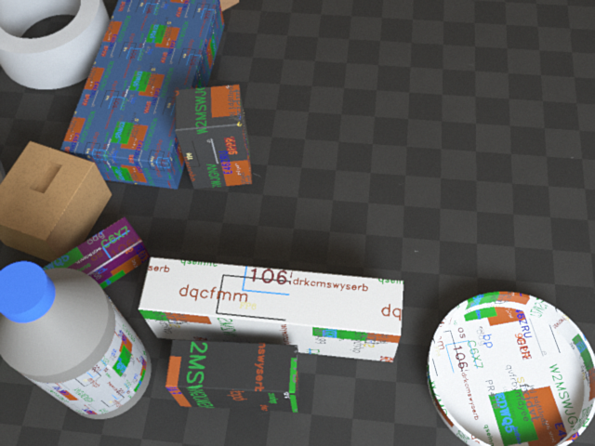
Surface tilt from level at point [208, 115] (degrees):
0 deg
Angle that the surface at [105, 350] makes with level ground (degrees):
90 deg
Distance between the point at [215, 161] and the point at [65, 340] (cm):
20.6 cm
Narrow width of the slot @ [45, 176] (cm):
1.3 cm
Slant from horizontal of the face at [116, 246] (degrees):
0 deg
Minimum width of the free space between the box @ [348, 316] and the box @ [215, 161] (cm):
9.2 cm
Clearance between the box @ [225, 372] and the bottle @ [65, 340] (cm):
2.6 cm
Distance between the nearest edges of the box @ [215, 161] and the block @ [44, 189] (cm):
6.9 cm
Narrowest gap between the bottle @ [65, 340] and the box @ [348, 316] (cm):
1.1 cm
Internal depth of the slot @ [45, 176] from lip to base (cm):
0.7 cm
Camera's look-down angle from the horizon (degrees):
62 deg
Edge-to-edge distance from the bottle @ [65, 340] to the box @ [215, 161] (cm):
13.1 cm
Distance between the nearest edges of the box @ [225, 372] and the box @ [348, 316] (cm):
1.2 cm
